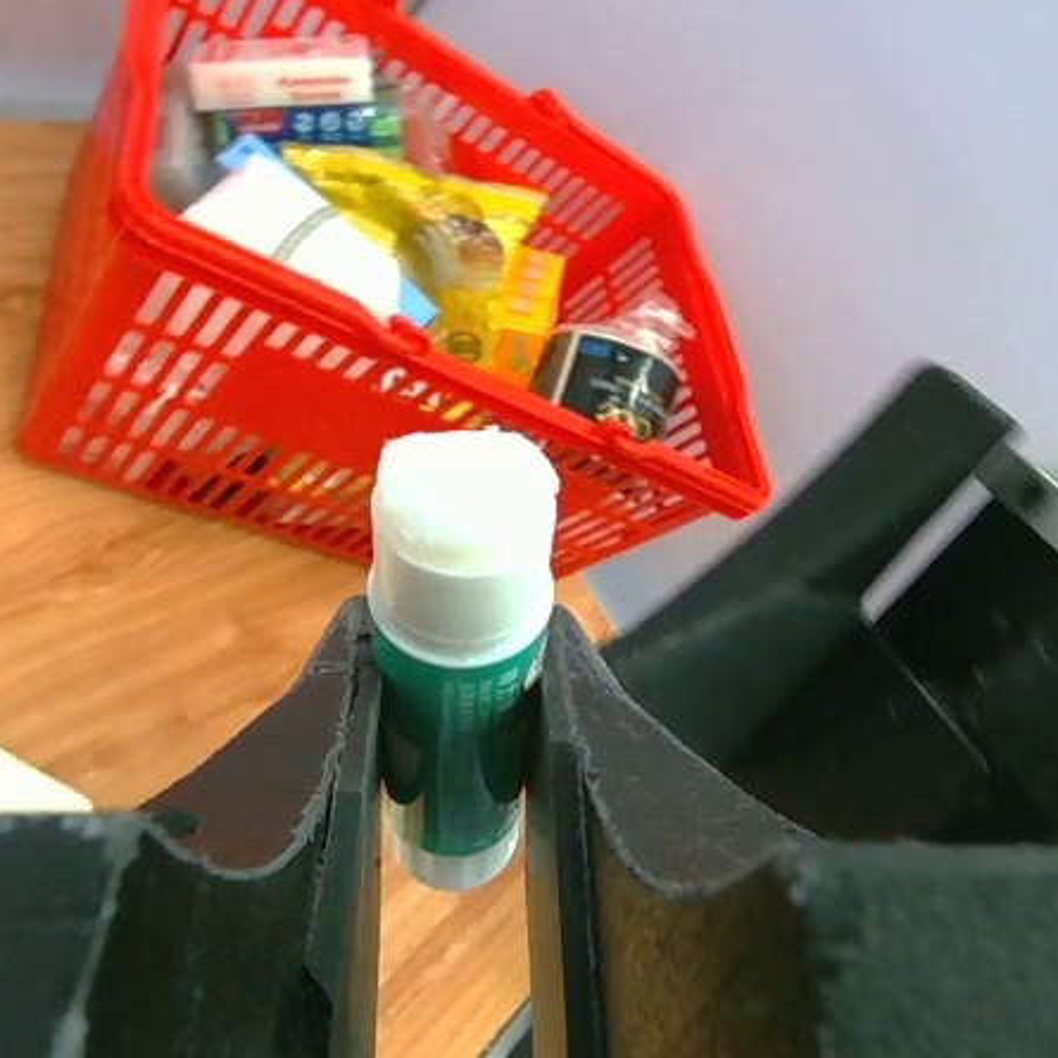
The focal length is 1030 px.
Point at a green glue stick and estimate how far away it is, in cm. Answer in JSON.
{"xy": [464, 498], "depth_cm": 9.6}
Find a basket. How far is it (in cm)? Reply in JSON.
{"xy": [227, 391], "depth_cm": 55.2}
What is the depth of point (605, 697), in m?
0.105
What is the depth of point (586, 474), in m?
0.633
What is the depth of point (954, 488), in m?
0.197
